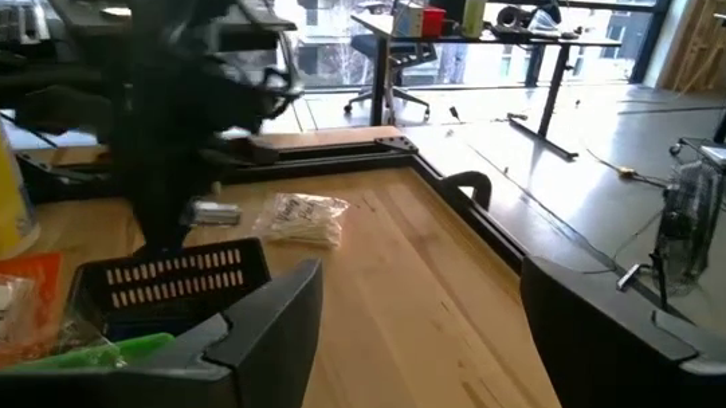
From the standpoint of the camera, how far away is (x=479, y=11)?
2.323 metres

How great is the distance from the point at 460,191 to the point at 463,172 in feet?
0.096

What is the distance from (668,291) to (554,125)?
2.177 metres

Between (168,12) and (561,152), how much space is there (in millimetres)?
3215

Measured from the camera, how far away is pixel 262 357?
0.067 meters

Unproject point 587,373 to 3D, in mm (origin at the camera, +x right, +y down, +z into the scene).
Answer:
(40, 31, 76)

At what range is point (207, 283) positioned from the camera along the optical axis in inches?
17.14

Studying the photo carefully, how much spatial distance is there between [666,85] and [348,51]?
347.1cm

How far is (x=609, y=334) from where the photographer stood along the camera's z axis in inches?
2.71

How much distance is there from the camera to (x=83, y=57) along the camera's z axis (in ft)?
2.931

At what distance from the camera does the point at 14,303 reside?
1.158 ft

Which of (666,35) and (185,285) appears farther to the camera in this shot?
(666,35)

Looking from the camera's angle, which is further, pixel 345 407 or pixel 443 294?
pixel 443 294

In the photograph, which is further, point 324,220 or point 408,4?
point 408,4

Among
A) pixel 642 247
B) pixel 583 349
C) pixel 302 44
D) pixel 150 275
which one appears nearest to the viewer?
pixel 583 349

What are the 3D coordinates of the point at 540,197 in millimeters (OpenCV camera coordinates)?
(1036, -36, 2469)

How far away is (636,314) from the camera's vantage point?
0.230 ft

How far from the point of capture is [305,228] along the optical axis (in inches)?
20.64

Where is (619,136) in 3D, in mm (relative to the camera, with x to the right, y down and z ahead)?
(2102, -556, 3405)

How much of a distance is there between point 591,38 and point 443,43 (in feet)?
4.331

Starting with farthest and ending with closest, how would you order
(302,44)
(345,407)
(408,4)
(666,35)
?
(666,35)
(302,44)
(408,4)
(345,407)

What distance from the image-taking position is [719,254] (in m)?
2.034

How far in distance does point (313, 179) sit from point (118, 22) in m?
0.559
